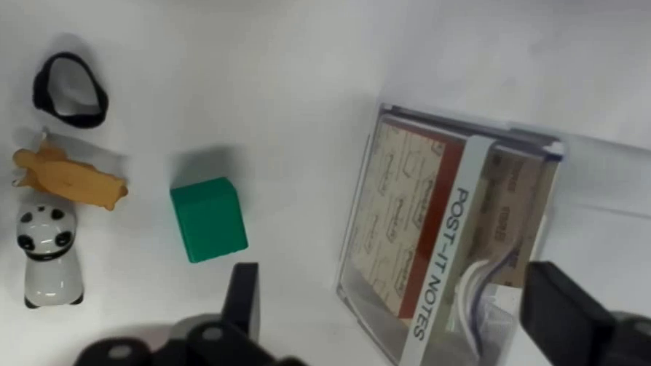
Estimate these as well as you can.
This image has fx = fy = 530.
<question>Is the distance from the camera to the point at (475, 199) greater than the distance to the green block at (210, 220)? Write 1 for yes and 0 for no.</question>
<answer>0</answer>
<question>Is the distance from the camera to the point at (285, 257) greater than the distance to the point at (598, 115)? Write 1 for yes and 0 for no.</question>
<answer>0</answer>
<question>Is the distance from the camera to the point at (249, 282) greater than the distance to the point at (32, 301)? Write 1 for yes and 0 for no.</question>
<answer>0</answer>
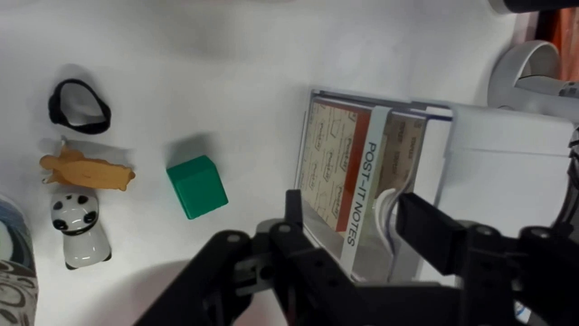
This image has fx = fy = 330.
<question>Is the distance from the camera to the point at (395, 214) greater than the distance to the point at (306, 74)? Write 1 for yes and 0 for no.</question>
<answer>0</answer>
<question>Is the distance from the camera to the point at (407, 120) greater than the distance to the green block at (197, 187)? Write 1 for yes and 0 for no.</question>
<answer>0</answer>
<question>Is the distance from the camera to the point at (347, 186) greater than the distance to the point at (533, 58)? Write 1 for yes and 0 for no.</question>
<answer>0</answer>
